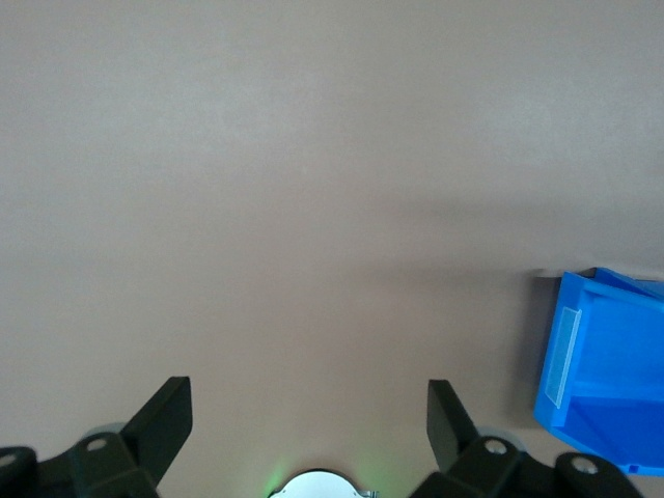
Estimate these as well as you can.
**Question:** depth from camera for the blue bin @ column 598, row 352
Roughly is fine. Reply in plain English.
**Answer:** It's 59 centimeters away.

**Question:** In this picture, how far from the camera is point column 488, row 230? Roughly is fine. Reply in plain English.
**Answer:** That's 56 centimeters.

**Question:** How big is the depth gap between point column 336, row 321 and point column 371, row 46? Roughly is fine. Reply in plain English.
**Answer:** It's 8 centimeters farther away.

